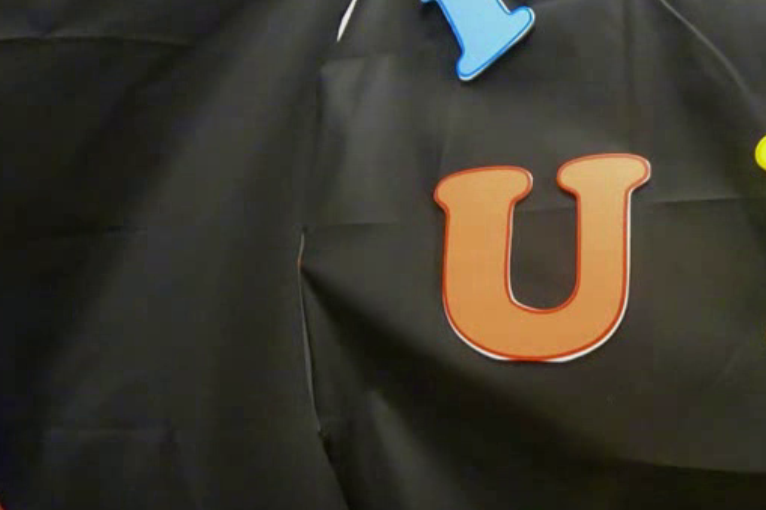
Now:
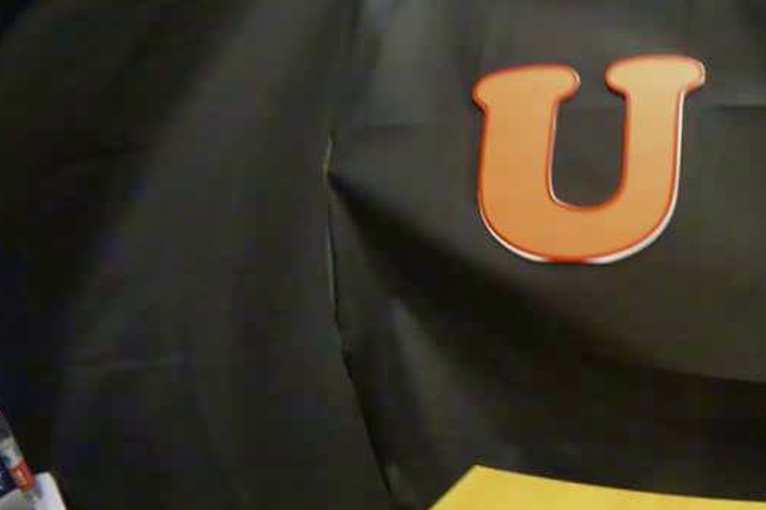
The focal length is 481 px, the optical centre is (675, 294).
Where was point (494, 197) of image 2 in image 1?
[458, 300]
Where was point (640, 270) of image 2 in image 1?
[599, 368]
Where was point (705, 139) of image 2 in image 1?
[653, 236]
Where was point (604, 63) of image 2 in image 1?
[555, 163]
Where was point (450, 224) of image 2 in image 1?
[419, 324]
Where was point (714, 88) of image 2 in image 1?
[659, 184]
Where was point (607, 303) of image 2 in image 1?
[570, 400]
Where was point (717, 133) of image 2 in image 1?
[664, 229]
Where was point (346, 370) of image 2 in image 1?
[331, 453]
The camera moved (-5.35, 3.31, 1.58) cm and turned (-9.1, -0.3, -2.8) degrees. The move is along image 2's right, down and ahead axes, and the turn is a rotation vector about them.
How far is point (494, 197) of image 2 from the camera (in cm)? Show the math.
Match in image 1: (458, 300)
Lens distortion: too large to triangulate
Estimated depth ≈ 55.2 cm
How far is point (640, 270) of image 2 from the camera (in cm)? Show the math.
Match in image 1: (599, 368)
Lens distortion: too large to triangulate
Estimated depth ≈ 51.8 cm
